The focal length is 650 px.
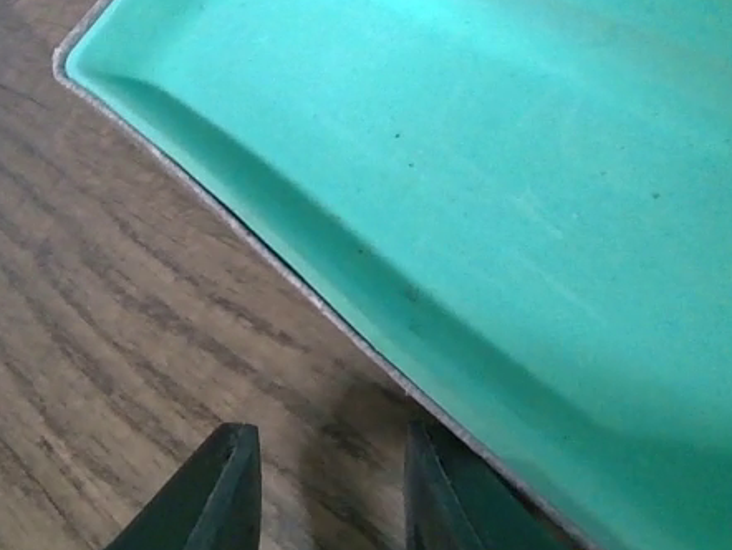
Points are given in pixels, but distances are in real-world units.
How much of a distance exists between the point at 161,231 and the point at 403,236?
0.176 ft

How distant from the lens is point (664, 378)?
0.094 m

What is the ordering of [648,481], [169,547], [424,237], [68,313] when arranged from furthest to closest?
[68,313], [424,237], [648,481], [169,547]

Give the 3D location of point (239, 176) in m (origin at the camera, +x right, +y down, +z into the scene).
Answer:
(-0.025, -0.020, 0.126)

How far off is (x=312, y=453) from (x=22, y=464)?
64 mm

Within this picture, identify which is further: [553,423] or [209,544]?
[553,423]

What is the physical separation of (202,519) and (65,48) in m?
0.113

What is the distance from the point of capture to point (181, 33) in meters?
0.144

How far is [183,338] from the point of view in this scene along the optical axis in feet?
0.406

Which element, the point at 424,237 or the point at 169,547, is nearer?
the point at 169,547

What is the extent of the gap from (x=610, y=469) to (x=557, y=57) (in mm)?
68

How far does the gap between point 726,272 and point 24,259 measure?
140 millimetres

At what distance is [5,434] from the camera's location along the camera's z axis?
13.1 cm

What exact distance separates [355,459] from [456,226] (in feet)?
0.138

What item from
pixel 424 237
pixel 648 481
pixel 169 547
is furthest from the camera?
pixel 424 237

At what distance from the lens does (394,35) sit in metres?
0.126

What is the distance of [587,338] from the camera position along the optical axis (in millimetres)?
99

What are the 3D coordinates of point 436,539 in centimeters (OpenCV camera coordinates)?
(0.8, 3.2, 8.1)

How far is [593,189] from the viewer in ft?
0.345

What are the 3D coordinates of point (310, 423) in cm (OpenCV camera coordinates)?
(-0.9, 2.5, 11.0)

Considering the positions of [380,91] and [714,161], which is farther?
[380,91]

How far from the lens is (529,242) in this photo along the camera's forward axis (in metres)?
0.106

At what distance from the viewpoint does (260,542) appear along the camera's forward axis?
0.107 meters
